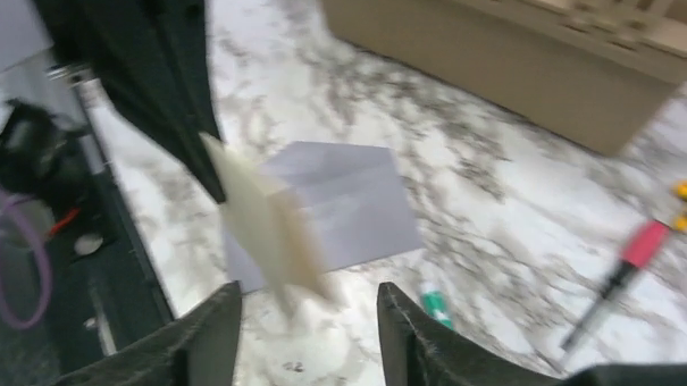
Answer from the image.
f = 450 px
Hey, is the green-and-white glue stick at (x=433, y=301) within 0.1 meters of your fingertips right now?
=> No
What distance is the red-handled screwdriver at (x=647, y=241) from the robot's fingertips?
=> 0.436 meters
